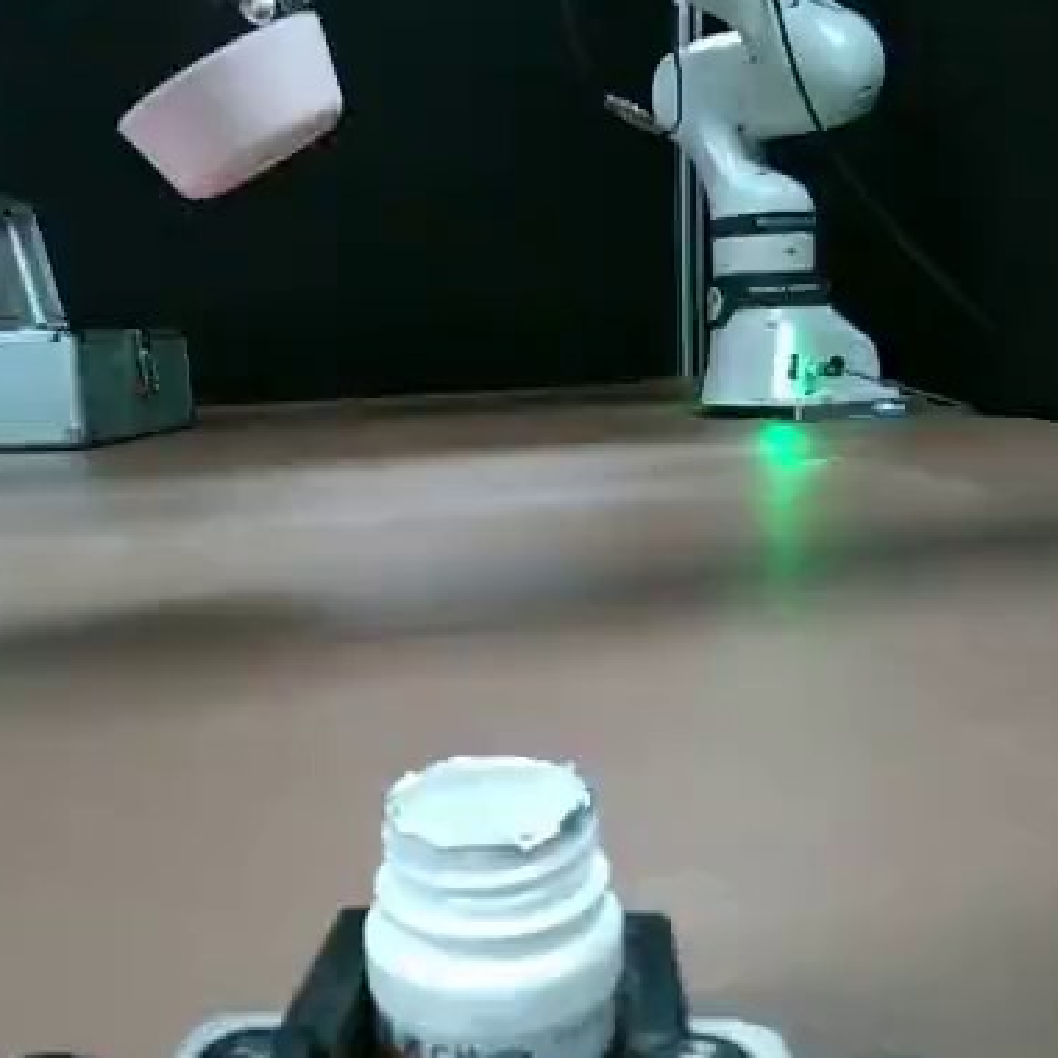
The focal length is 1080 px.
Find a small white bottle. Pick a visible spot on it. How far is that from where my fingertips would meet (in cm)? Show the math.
Where the fingertips would meet: at (507, 964), depth ≈ 15.6 cm
Small white bottle: at (494, 920), depth ≈ 12.1 cm
Ahead = object depth - fingertip depth = 12.1 - 15.6 = -3.5 cm
Right of the fingertips ≈ 0.0 cm
Down from the fingertips ≈ -1.6 cm
Total distance = √(ahead² + right² + down²) = √((-3.5)² + 0.0² + (-1.6)²) = 3.8 cm
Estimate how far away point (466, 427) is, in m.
1.163
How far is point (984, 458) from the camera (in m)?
0.793
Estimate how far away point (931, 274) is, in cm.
116.8
